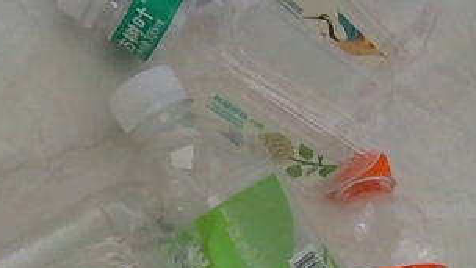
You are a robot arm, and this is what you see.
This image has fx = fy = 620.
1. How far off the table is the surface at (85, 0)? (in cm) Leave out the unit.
3.1
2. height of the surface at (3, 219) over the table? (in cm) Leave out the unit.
0.0
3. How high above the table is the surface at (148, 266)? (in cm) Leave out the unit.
4.2
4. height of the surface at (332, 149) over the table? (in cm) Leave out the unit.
4.5
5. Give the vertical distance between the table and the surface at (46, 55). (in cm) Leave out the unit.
0.0
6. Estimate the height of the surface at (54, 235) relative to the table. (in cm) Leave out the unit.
4.2
